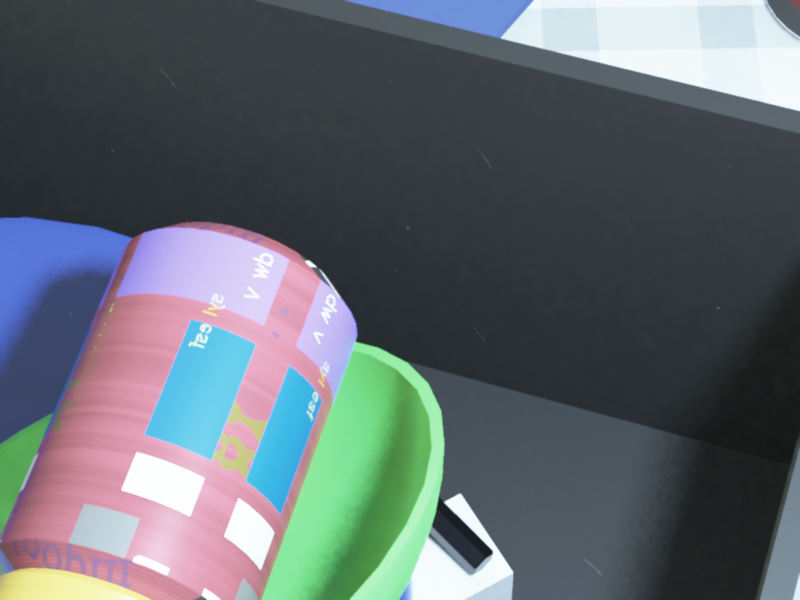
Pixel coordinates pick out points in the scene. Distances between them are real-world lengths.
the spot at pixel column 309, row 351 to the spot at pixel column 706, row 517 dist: 21 cm
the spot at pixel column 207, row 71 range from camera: 64 cm
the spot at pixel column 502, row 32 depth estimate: 81 cm
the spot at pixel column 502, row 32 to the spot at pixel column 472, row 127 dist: 20 cm
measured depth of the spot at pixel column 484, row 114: 62 cm
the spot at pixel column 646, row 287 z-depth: 66 cm
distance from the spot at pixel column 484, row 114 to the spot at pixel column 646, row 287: 8 cm
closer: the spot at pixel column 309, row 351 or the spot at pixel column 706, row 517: the spot at pixel column 309, row 351
